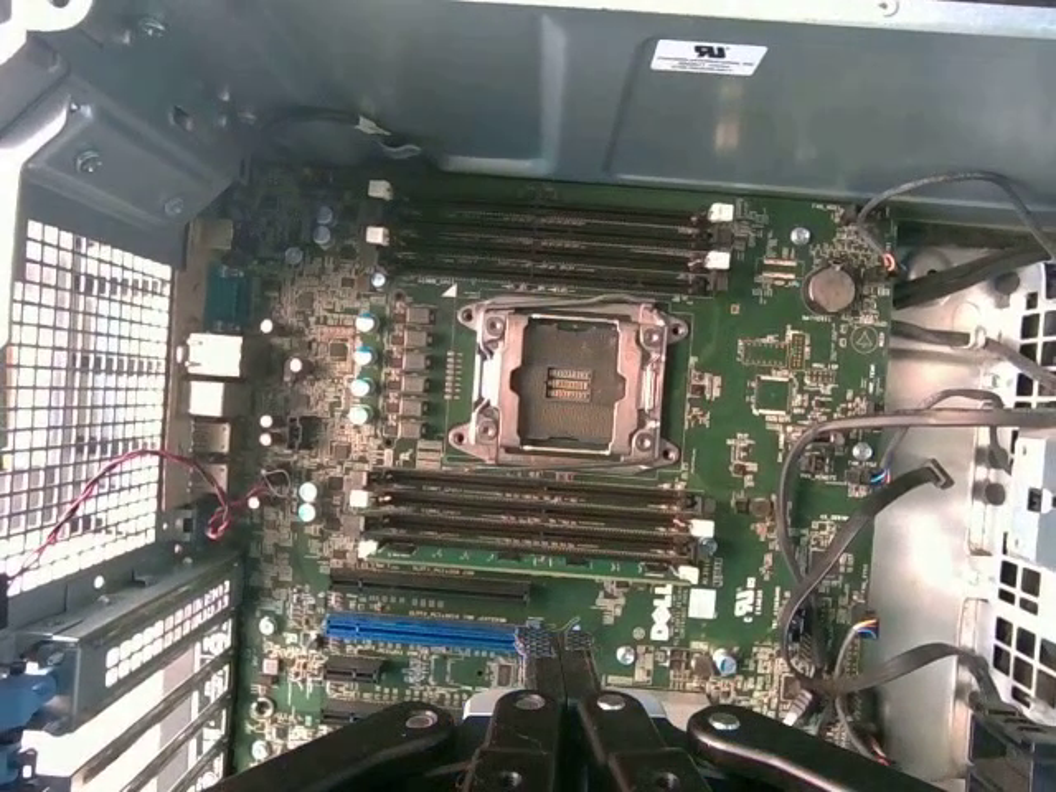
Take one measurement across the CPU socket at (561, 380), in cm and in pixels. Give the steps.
Physical size ≈ 8.4 cm
Endpoints: (476, 378), (662, 384)
Size in pixels = √((662 - 476)² + (384 - 378)²) = 186 px
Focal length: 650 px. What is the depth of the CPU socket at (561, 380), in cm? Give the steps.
Distance = focal length · physical size / size in pixels = 650 · 8.4 / 186 = 29.4 cm
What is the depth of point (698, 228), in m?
0.289
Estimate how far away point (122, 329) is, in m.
0.234
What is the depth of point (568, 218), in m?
0.294
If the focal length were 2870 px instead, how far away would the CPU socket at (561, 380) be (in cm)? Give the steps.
Distance = focal length · physical size / size in pixels = 2870 · 8.4 / 186 = 129.6 cm
